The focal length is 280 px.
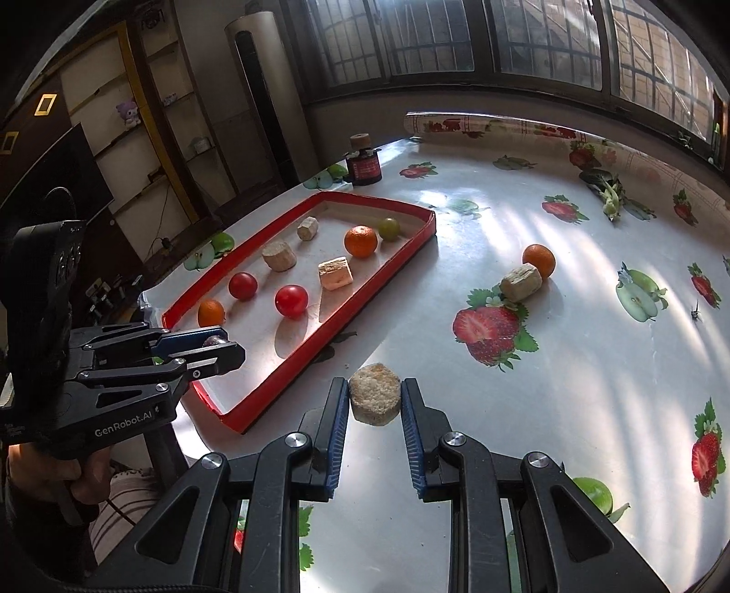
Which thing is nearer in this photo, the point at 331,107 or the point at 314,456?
the point at 314,456

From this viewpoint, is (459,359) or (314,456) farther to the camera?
(459,359)

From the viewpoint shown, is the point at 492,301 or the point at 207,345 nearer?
the point at 207,345

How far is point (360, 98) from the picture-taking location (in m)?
1.42

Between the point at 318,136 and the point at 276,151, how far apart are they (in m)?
0.40

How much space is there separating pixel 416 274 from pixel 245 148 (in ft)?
6.79

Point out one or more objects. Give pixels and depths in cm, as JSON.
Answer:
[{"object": "tablecloth", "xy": [570, 365], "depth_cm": 17.9}]

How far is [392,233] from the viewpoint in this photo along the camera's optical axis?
1.022ft

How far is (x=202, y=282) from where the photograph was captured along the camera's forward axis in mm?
310

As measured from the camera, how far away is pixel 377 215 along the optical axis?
0.36m

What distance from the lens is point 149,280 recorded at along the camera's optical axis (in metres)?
1.37

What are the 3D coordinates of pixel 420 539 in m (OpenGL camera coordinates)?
(0.029, -0.136, -0.127)

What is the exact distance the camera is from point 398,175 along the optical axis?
0.47 m

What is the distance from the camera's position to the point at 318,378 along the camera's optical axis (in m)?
0.22

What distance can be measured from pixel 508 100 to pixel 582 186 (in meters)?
0.97

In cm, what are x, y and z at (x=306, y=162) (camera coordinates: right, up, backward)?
(-49.0, 113.8, -184.3)

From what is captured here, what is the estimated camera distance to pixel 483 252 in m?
0.28

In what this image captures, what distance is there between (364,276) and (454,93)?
1.39m
